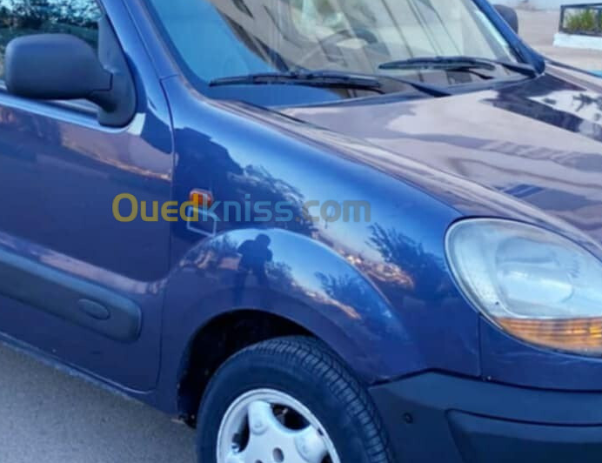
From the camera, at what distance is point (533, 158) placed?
10.5ft

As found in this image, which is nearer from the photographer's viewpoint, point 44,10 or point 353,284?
point 353,284

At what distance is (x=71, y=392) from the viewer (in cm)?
450

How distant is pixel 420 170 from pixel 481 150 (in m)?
0.28

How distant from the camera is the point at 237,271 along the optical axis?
305cm

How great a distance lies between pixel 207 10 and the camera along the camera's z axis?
342 centimetres

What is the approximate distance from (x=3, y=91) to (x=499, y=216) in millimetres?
1578

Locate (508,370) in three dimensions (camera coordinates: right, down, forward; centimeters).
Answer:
(45, 30, 273)

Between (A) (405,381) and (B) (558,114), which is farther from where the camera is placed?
(B) (558,114)

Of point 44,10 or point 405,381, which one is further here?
point 44,10

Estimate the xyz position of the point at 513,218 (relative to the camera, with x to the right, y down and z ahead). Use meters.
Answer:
(0.48, -0.03, 2.82)

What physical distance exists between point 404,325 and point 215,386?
26.4 inches

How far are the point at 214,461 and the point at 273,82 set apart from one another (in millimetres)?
1036

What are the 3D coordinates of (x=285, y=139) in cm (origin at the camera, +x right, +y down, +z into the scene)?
(-4, -23, 304)

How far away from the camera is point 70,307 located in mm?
3481

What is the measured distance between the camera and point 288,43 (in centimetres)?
353

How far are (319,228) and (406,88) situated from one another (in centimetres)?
81

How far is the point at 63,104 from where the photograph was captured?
3.42m

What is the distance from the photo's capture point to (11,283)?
3.64m

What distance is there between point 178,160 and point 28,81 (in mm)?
434

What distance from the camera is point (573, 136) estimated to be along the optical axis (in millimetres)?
3428
